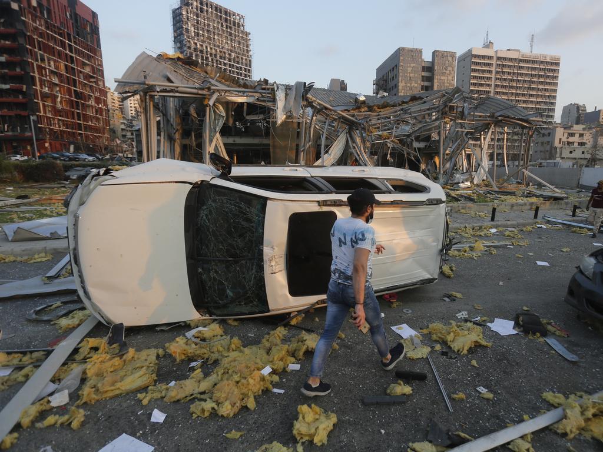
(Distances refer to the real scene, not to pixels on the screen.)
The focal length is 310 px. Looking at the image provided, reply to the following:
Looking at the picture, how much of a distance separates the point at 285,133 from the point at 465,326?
14109 millimetres

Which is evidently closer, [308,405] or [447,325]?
[308,405]

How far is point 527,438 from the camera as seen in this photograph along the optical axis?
2152 mm

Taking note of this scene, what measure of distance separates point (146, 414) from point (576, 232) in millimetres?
11309

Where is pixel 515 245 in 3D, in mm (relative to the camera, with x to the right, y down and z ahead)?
(5232, 468, 7637)

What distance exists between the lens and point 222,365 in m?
2.86

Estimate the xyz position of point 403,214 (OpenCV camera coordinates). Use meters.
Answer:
(1.30, -0.15, 4.01)

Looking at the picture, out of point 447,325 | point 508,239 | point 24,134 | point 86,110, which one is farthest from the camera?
point 86,110

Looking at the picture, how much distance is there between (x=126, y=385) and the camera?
2611mm

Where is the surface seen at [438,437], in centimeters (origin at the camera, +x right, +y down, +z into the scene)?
(95, 147, 217)

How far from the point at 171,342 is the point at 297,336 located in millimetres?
1331

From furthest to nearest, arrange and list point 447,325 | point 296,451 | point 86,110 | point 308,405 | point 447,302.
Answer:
point 86,110 > point 447,302 > point 447,325 > point 308,405 > point 296,451

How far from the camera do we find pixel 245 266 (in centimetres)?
342

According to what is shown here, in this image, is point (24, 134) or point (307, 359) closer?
point (307, 359)

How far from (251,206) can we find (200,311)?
1.29m

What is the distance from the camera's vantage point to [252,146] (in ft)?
67.5

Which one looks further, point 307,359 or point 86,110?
point 86,110

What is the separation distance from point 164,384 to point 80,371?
2.49 feet

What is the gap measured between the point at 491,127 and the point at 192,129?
16.3 metres

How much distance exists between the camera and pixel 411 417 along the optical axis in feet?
7.78

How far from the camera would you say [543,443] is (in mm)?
2146

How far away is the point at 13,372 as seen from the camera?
2.78 meters

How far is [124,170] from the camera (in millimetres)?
3350
